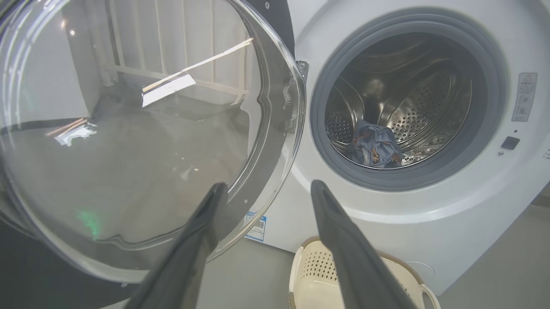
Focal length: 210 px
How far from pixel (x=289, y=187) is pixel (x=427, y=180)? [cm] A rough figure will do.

28

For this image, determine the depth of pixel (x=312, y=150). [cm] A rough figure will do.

45

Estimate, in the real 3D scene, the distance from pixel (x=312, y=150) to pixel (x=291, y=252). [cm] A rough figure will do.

34

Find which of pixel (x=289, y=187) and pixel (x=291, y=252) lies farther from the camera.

pixel (x=291, y=252)

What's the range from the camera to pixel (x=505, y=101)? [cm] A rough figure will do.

32

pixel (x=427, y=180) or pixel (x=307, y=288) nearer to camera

pixel (x=427, y=180)

